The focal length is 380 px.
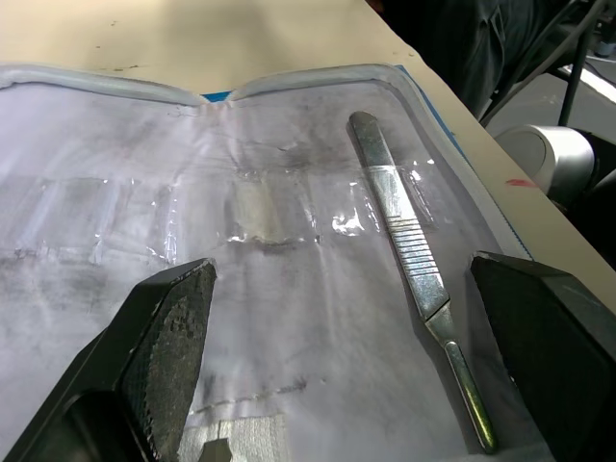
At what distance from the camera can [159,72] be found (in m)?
0.17

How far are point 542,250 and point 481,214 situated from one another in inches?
0.74

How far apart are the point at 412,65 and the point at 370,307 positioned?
0.432 feet

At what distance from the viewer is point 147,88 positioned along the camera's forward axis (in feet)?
0.49

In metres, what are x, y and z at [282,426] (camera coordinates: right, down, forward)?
(-0.005, 0.041, 0.079)

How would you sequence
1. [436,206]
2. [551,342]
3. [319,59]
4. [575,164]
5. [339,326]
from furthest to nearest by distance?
1. [575,164]
2. [319,59]
3. [436,206]
4. [339,326]
5. [551,342]

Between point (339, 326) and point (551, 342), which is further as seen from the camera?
point (339, 326)

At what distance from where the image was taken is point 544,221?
11.1 cm

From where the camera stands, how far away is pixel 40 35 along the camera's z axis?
0.20 meters

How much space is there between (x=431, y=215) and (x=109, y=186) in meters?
0.10

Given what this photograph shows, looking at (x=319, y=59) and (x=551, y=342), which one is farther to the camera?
(x=319, y=59)

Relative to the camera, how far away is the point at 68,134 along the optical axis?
0.437 feet

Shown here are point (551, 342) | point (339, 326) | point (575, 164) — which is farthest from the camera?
point (575, 164)

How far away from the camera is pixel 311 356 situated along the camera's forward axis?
87mm

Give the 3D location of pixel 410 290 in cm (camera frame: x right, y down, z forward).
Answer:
(2.7, 1.6, 9.8)

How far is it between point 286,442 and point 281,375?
0.044 ft

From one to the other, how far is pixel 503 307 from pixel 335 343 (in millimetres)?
38

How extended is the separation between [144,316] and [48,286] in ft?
0.16

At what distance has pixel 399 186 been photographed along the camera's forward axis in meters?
0.12

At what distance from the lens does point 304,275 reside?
0.331 ft

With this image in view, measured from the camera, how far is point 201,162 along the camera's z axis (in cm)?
12.8

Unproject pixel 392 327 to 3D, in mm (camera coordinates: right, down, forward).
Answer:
(20, 24, 92)

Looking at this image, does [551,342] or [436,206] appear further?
[436,206]
